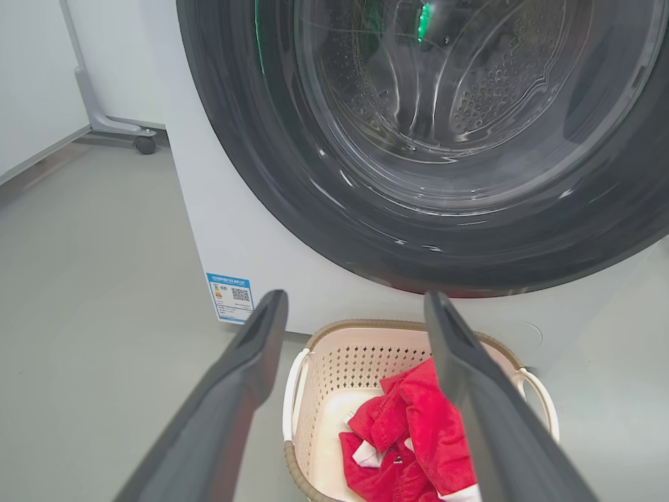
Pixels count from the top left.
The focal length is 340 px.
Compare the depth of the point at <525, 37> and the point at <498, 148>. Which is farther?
point at <498, 148>
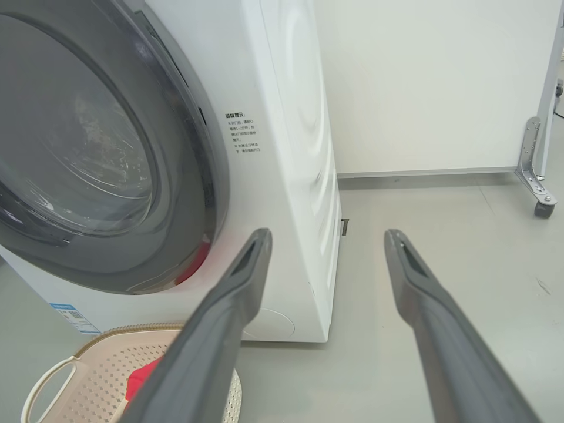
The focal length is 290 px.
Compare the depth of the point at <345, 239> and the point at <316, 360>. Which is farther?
point at <345, 239>
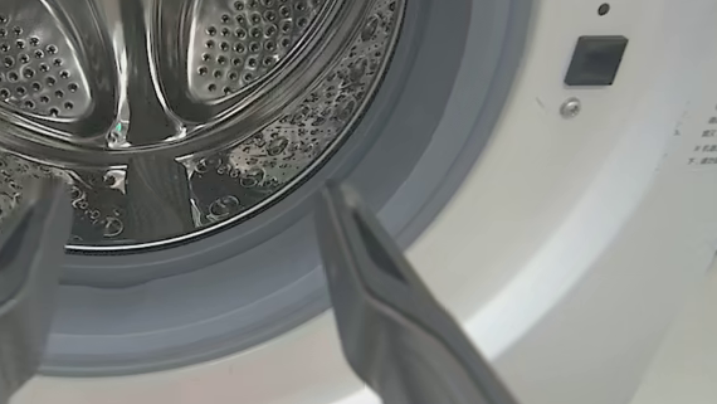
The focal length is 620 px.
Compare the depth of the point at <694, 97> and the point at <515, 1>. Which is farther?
point at <694, 97>
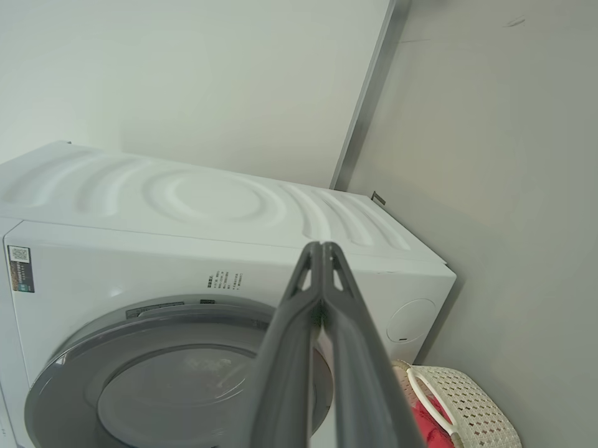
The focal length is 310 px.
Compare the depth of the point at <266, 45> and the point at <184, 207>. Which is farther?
point at <266, 45>
